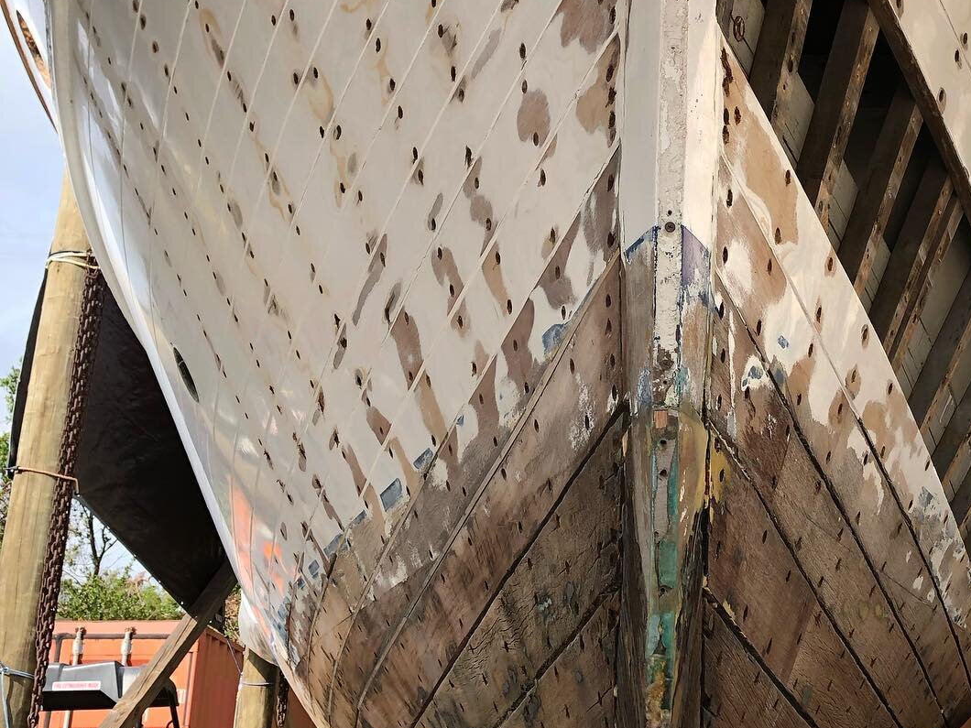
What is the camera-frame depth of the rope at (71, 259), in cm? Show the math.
Edges: (46, 259), (95, 259)
Actual size across the line of sight ≈ 18.4 cm
Size in pixels = 95 − 46 = 49 px
Focal length ≈ 1210 px
Distance = focal length × actual size ÷ size in pixels = 1210 × 18.4 ÷ 49 = 454.4 cm
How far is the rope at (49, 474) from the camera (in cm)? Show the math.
Edges: (10, 469), (76, 481)
Actual size across the line of sight ≈ 23.6 cm
Size in pixels = √((76 − 10)² + (481 − 469)²) = 67 px
Distance = focal length × actual size ÷ size in pixels = 1210 × 23.6 ÷ 67 = 426.2 cm
